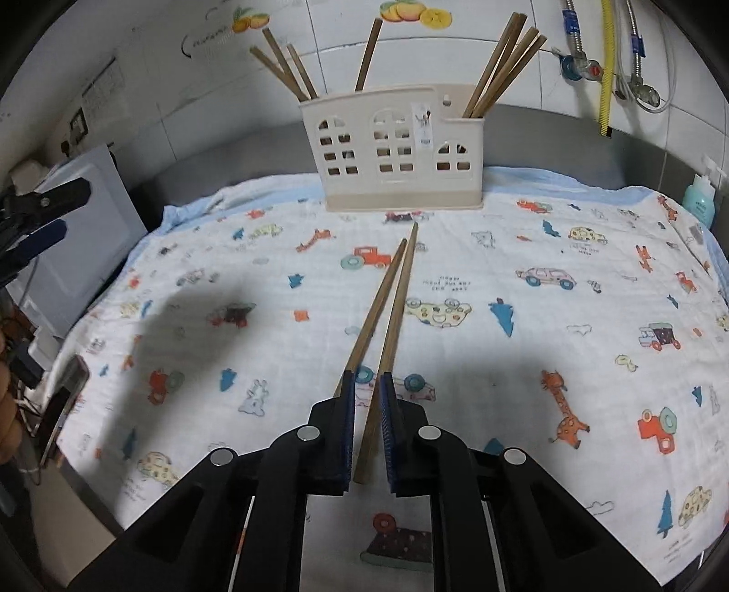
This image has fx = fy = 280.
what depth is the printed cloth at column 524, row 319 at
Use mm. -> Depth: 176 millimeters.
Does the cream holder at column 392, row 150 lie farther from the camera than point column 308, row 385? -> Yes
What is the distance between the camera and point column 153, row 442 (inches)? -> I'd estimate 5.9 inches.
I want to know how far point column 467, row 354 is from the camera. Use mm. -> About 167 millimeters.
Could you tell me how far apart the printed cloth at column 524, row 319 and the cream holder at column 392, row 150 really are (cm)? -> Looks like 20.9 centimeters.
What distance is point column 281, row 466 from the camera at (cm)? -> Estimated at 6.3 centimeters.
